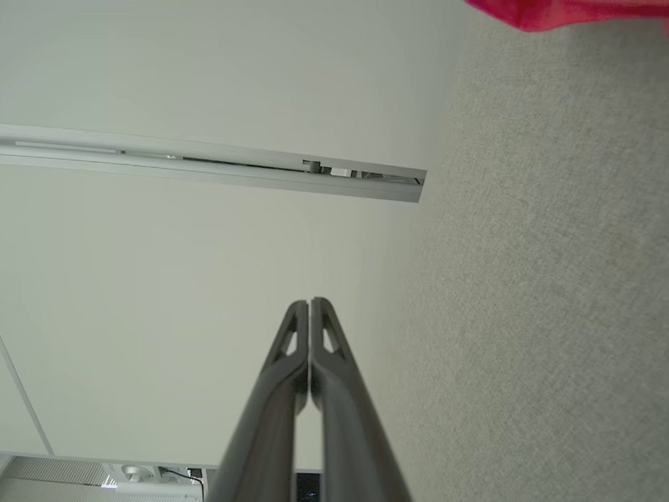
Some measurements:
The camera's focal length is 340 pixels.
**Question:** How far off is pixel column 433, row 359 from whoever took this picture?
**Answer:** 30.8 centimeters.

**Question:** How far away from the viewer does pixel column 579, row 484 sit?
**Answer:** 15.3 centimeters.

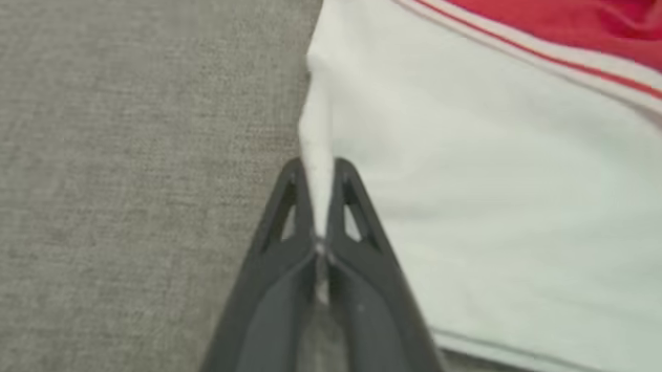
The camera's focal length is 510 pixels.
**Question:** How far off is pixel column 521, row 250 from whoever took this picture?
**Answer:** 12.4 centimeters.

**Question:** How far away from the viewer does pixel column 430, row 73 sit?
**Answer:** 15.1 centimeters.

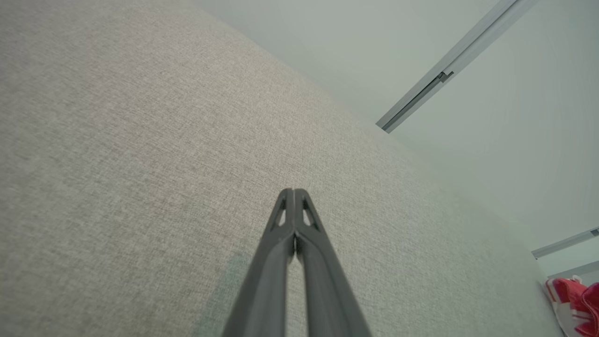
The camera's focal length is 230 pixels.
**Question:** How far off is pixel column 79, row 303 from whoever took this picture?
**Answer:** 9.4 centimeters.

**Question:** How far away from the viewer does pixel column 468, row 106 sit?
**Answer:** 66.0 centimeters.

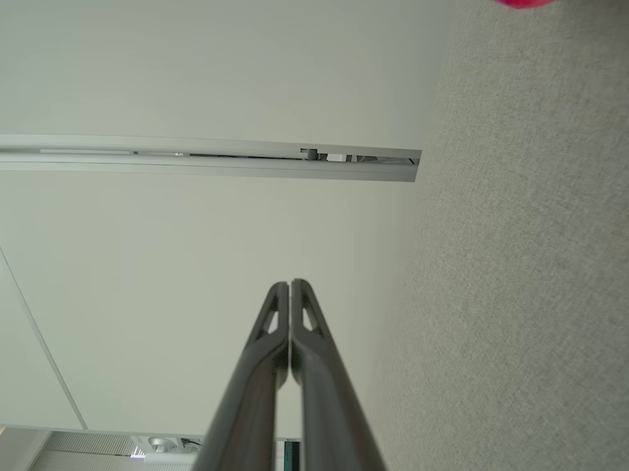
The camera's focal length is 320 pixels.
**Question:** How far off is pixel column 168, row 158 from whoever took this picture?
**Answer:** 57.8 centimeters.

**Question:** How far away from the viewer does pixel column 518, row 91 sit?
**Answer:** 22.4 centimeters.

